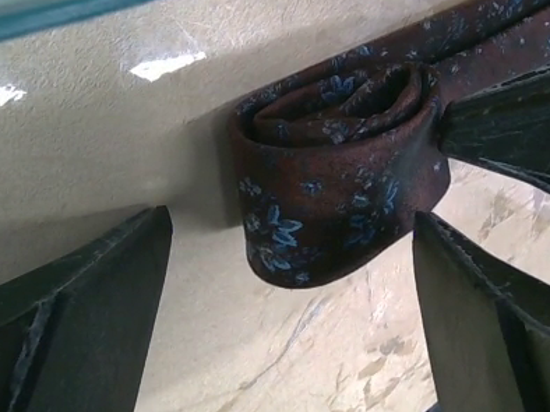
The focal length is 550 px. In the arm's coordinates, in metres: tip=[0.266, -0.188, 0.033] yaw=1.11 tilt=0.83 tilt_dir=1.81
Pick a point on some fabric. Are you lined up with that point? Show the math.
Fabric: pixel (339, 161)
Going straight down, the gripper lands at: (288, 221)
Offset right in the picture ≈ 0.006 m
Offset up in the picture ≈ 0.020 m
Picture right, in the arm's axes = (cos(yaw), sin(yaw)) = (cos(1.11), sin(1.11)) = (0.445, 0.896)
Picture up, in the arm's axes = (-sin(yaw), cos(yaw)) = (-0.896, 0.445)
Move = offset right × picture right + offset up × picture up = 0.006 × (0.445, 0.896) + 0.020 × (-0.896, 0.445) = (-0.015, 0.014) m
Target = tip + move = (0.266, -0.188) + (-0.015, 0.014) = (0.251, -0.174) m
Length of the move = √((-0.015)² + 0.014²) = 0.021 m
Lined up (within 0.02 m)? 0.021 ≥ 0.02, so no
